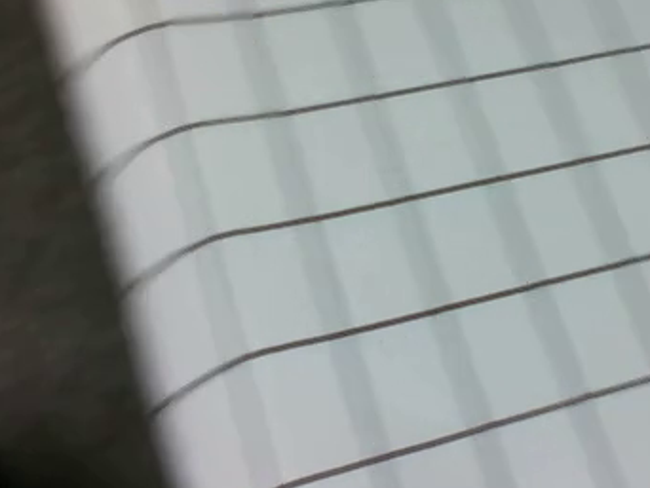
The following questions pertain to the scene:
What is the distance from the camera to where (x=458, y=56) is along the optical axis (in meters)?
0.43

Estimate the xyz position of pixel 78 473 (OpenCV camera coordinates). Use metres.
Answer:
(-0.208, 0.196, 1.012)

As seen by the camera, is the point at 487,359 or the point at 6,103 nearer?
the point at 487,359

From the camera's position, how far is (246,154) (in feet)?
1.33

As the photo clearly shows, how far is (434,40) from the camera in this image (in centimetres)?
43.3

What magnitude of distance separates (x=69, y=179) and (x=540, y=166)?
2.551 feet

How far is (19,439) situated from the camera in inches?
40.07

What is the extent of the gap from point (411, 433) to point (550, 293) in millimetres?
72

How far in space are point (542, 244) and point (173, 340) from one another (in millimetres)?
133

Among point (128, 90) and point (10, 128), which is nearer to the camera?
point (128, 90)

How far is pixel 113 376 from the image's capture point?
105.0cm

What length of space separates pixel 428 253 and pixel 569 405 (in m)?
0.07

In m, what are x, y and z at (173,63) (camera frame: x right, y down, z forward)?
(-0.054, -0.065, 0.415)

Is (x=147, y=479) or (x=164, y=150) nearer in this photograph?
(x=164, y=150)

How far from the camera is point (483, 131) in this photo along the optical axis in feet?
1.38

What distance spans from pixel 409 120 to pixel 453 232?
47 millimetres

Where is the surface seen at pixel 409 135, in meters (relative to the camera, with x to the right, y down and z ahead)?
(0.031, -0.040, 0.416)

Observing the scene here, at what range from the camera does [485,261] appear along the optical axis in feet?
1.31

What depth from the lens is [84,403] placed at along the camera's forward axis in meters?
1.04

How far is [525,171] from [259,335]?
11.6 centimetres

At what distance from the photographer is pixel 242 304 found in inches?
15.05
